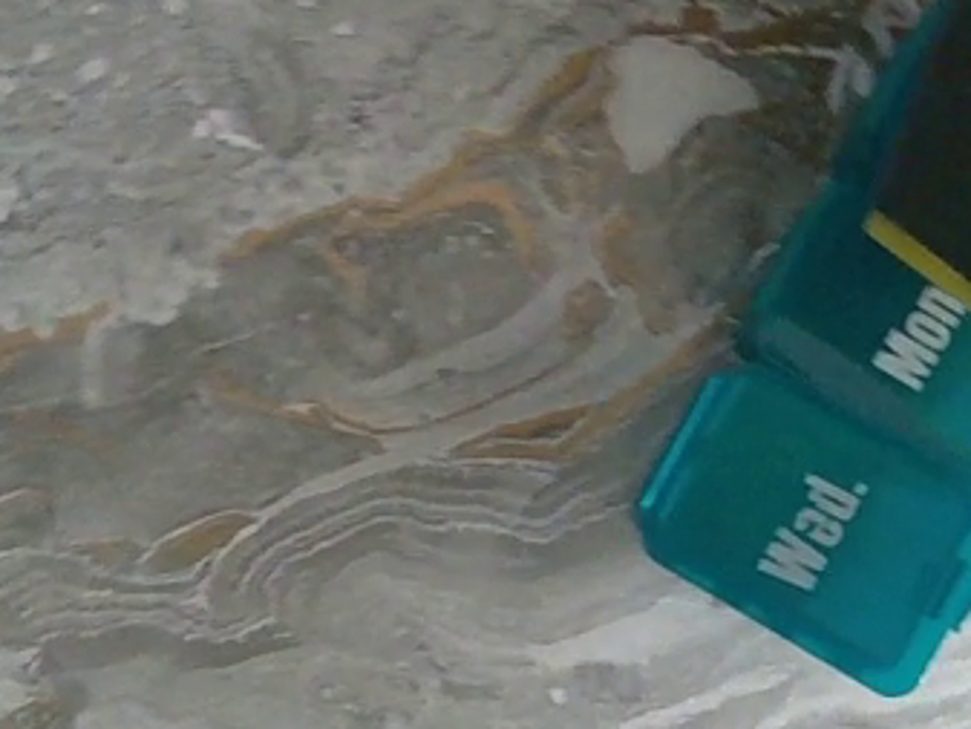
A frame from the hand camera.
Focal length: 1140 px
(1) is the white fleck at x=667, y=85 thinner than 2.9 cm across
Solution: Yes.
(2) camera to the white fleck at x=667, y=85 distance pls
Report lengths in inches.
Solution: 6.5 in from the camera.
